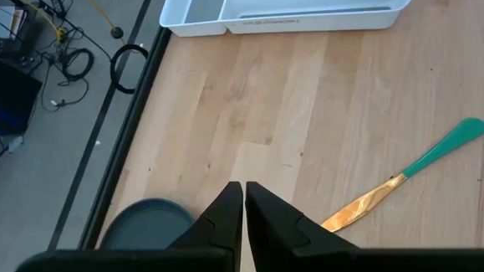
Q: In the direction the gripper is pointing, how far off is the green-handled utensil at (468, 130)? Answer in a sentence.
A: The along-axis distance from the fingertips to the green-handled utensil at (468, 130) works out to 19.6 cm.
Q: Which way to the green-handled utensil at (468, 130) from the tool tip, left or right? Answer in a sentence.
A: In the photo, the green-handled utensil at (468, 130) is found to the right of the gripper.
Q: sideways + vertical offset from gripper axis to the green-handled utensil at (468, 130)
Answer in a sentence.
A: In the gripper's own frame, pointing the fingers straight at the green-handled utensil at (468, 130) calls for a shift of 27.1 cm to the right and 2.8 cm down.
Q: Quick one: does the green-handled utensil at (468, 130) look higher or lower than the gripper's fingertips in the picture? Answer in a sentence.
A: In the picture, the green-handled utensil at (468, 130) appears higher than the gripper's fingertips.
